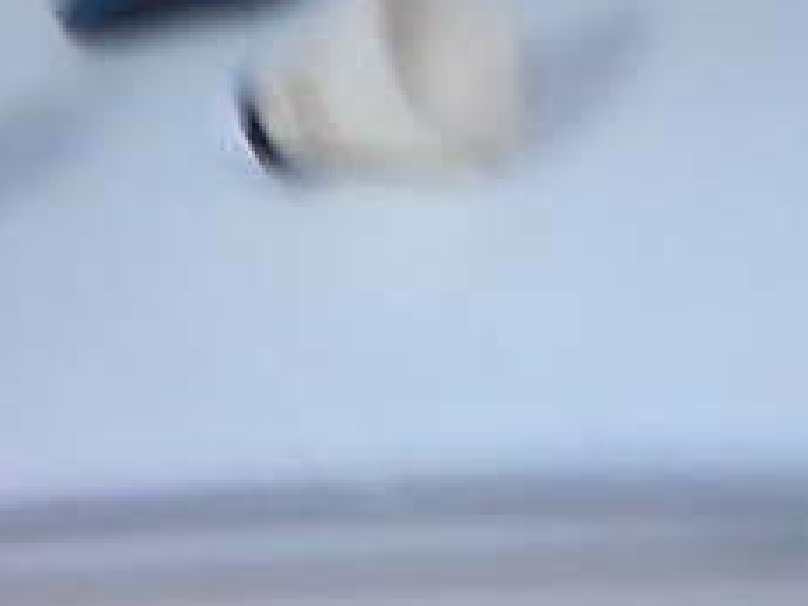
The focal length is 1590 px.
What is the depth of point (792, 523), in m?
0.329
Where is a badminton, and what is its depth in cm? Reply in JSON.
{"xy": [390, 71], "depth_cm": 40.2}
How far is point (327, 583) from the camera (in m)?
0.384
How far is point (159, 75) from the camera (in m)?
0.532
